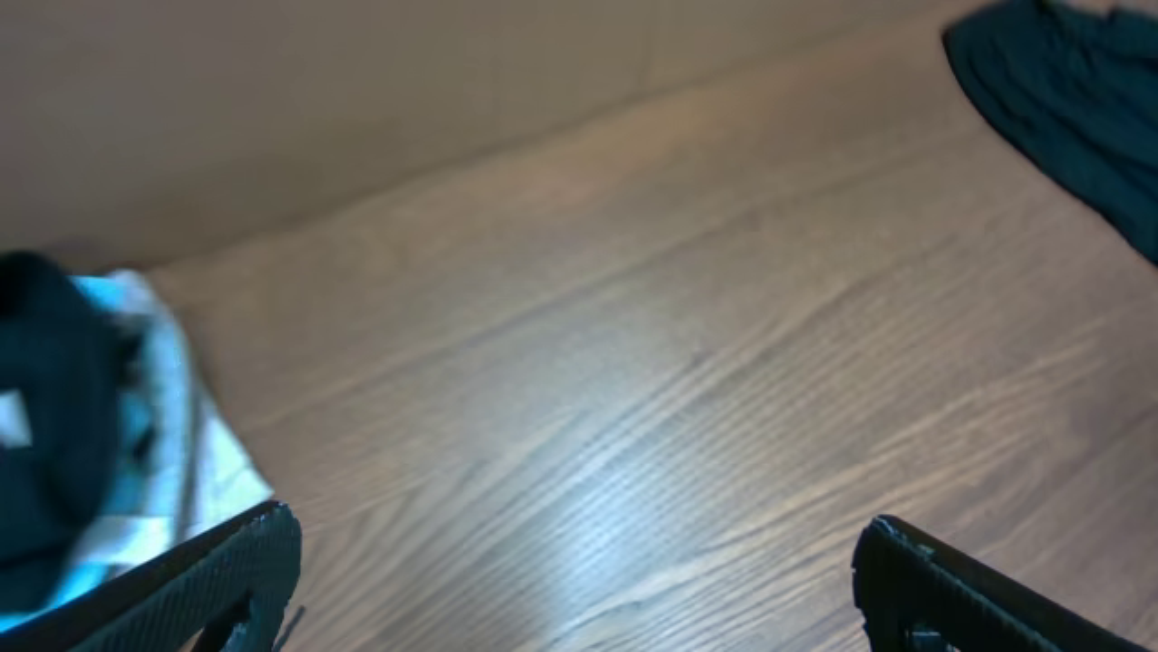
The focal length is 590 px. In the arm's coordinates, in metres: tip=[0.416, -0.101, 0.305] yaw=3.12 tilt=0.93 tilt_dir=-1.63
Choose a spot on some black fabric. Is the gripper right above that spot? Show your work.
Black fabric: pixel (58, 337)
Spot straight below the gripper: (549, 601)
Error right in the picture ≈ -0.264 m
Error up in the picture ≈ 0.116 m
Picture right, in the arm's axes = (cos(yaw), sin(yaw)) = (cos(3.12), sin(3.12)) = (-1.000, 0.022)
Picture up, in the arm's axes = (-sin(yaw), cos(yaw)) = (-0.022, -1.000)
Move = error right · picture right + error up · picture up = -0.264 · (-1.000, 0.022) + 0.116 · (-0.022, -1.000) = (0.261, -0.122) m
Target = tip + move = (0.416, -0.101) + (0.261, -0.122) = (0.677, -0.223) m
Length of the move = √(0.261² + (-0.122)²) = 0.288 m
Lined up (within 0.02 m)? 0.288 ≥ 0.02, so no
